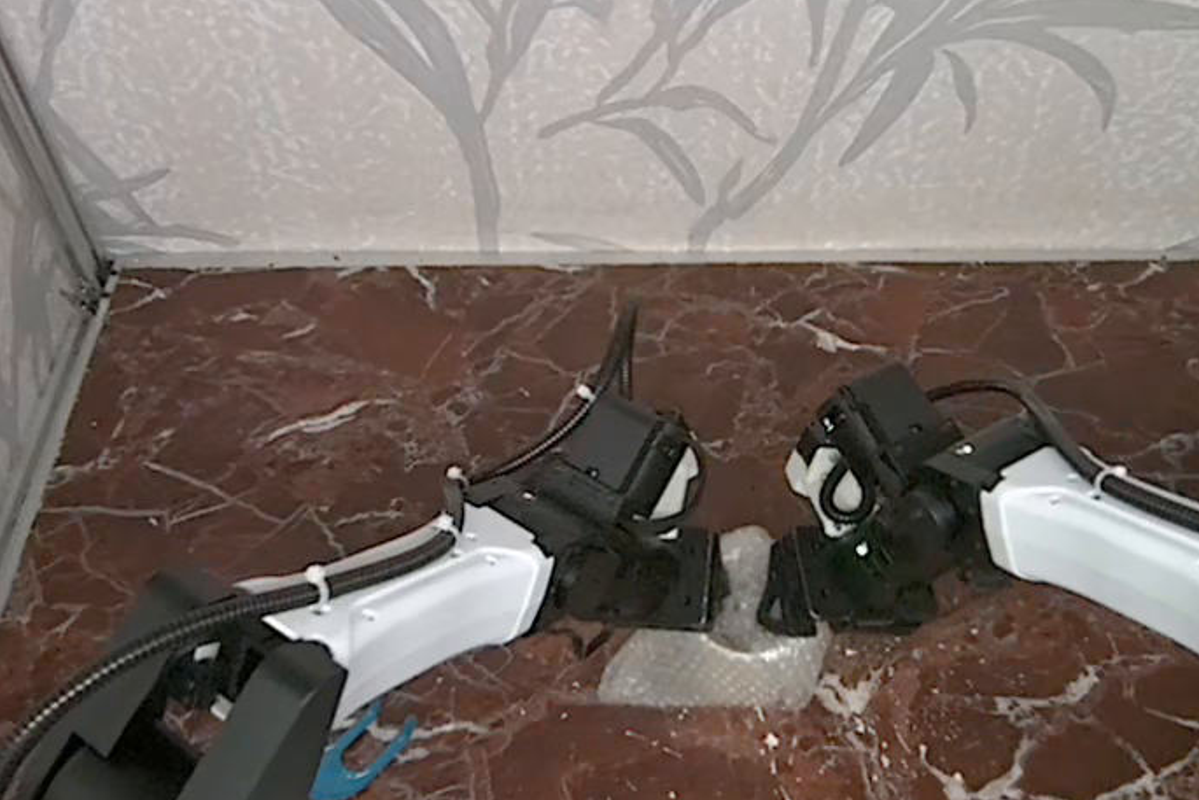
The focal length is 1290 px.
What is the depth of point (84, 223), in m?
1.214
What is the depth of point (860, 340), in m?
1.174
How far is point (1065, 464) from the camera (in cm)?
66.0
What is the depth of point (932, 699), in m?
0.948
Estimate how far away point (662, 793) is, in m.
0.906
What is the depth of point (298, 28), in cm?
107.6
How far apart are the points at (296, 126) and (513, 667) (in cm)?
52.6
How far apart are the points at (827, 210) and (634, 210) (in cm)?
18.5
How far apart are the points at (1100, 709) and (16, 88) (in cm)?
100.2
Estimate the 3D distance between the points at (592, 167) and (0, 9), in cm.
50.7
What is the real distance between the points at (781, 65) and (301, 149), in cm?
43.9
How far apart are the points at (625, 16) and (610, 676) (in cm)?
53.6
